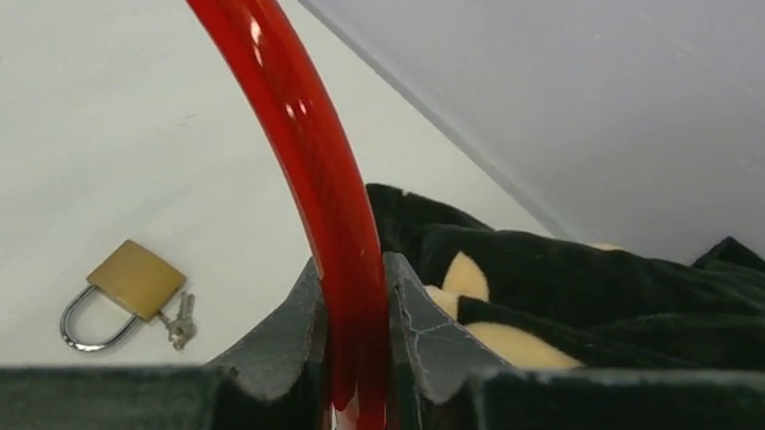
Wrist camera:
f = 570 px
(1) What would you say the width of the small brass padlock is (centimetres)?
Solution: ~6.0 cm.
(2) Find the depth of the small silver key at (180, 326). Use centimetres.
Solution: ~48.0 cm.
